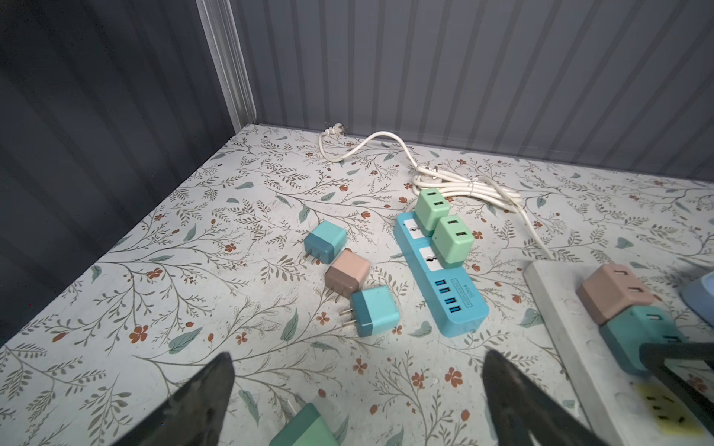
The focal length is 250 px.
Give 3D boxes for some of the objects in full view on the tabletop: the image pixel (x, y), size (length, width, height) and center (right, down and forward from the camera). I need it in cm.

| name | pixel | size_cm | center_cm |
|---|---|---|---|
| blue plastic object | [375, 311] | [4.4, 4.1, 2.7] | [1.8, 9.3, 27.7] |

